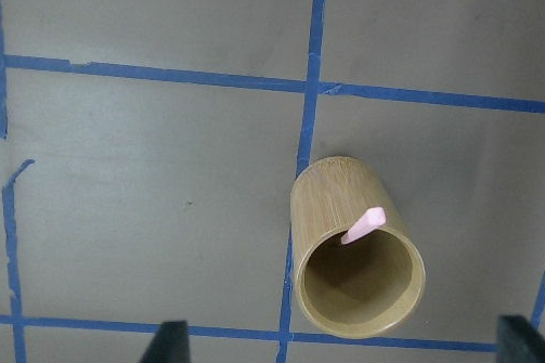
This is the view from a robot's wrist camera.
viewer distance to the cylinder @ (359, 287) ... 0.37 meters
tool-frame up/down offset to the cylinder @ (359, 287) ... down by 0.06 meters
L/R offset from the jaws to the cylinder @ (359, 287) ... right by 0.03 meters
